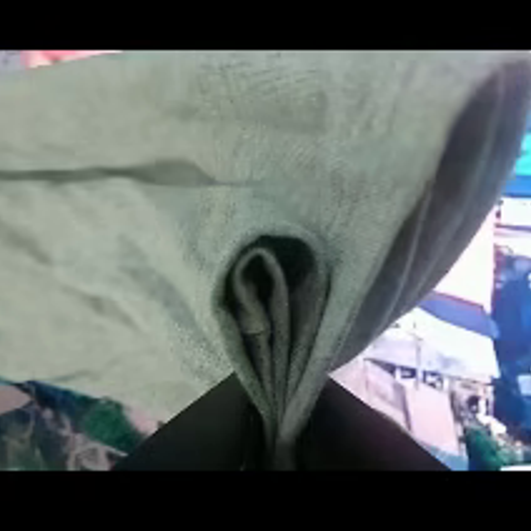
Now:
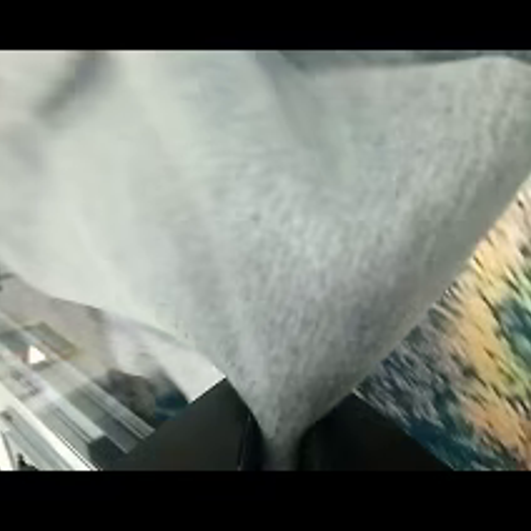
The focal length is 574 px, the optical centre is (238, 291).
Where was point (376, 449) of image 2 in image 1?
on the gripper
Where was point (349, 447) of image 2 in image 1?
on the gripper
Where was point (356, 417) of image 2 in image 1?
on the gripper
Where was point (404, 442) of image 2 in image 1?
on the gripper
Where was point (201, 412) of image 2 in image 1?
on the gripper
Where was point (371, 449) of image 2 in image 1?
on the gripper
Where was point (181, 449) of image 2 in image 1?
on the gripper
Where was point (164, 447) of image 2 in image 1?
on the gripper
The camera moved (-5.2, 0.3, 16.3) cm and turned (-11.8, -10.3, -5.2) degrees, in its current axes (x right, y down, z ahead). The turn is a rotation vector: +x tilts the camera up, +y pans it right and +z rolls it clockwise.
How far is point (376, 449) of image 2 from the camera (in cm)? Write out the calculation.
Match in image 1: it moves with the camera, so can't triangulate
Depth by eye ≈ 10.7 cm
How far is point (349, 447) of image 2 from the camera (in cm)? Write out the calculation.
Match in image 1: it moves with the camera, so can't triangulate
Depth by eye ≈ 11.0 cm
